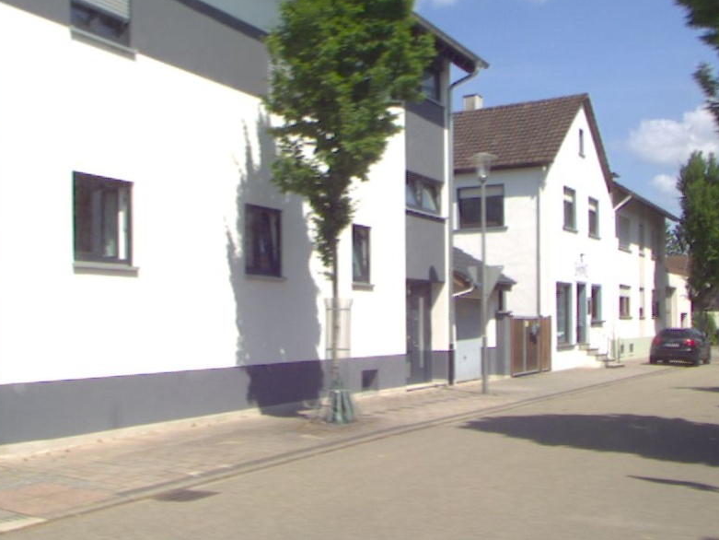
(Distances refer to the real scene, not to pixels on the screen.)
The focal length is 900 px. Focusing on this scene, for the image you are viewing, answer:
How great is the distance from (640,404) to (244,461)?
9.76m

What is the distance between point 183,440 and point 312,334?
499 centimetres

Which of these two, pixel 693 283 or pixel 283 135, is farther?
pixel 693 283

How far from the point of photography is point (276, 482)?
30.0 ft

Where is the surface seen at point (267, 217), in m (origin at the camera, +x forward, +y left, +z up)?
(15.67, 1.62, 0.87)

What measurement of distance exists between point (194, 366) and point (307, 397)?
331 centimetres

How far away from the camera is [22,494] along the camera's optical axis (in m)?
8.28

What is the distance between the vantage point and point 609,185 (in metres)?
37.0

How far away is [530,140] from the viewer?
3164 centimetres

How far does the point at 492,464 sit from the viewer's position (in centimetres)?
971

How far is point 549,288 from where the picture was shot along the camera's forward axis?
29.8 metres

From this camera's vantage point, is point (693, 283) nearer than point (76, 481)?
No

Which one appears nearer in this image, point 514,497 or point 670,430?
point 514,497

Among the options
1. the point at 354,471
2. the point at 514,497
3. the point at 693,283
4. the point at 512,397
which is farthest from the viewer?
the point at 693,283

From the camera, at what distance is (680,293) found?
51.5m

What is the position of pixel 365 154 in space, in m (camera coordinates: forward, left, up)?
(12.53, -0.07, 1.51)

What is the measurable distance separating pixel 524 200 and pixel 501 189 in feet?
3.11

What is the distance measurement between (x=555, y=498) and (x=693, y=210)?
38.7 meters

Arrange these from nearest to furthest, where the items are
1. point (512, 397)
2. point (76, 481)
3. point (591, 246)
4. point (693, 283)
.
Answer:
point (76, 481) → point (512, 397) → point (591, 246) → point (693, 283)

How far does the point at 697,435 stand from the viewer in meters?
12.4

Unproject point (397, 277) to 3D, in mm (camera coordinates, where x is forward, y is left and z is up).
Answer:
(19602, -776, -166)

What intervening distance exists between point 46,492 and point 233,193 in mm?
6881

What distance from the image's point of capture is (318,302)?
654 inches
